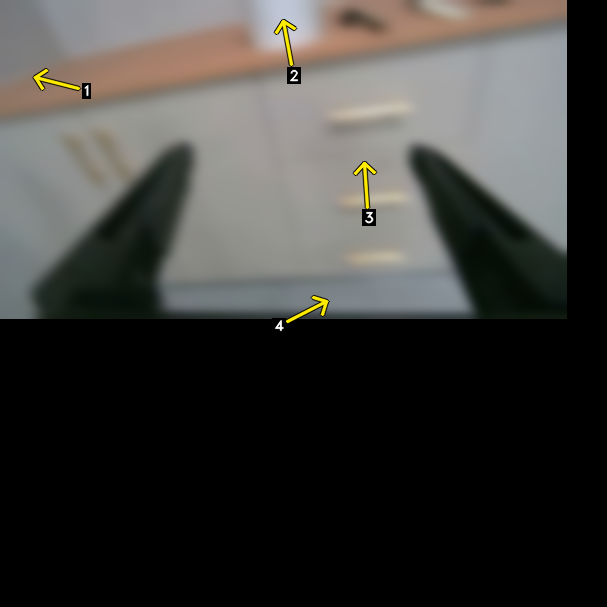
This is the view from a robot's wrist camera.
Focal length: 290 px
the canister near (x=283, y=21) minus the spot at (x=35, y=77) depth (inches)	-10.8
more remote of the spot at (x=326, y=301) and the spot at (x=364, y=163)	spot at (x=326, y=301)
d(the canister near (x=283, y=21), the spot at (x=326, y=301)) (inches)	33.7
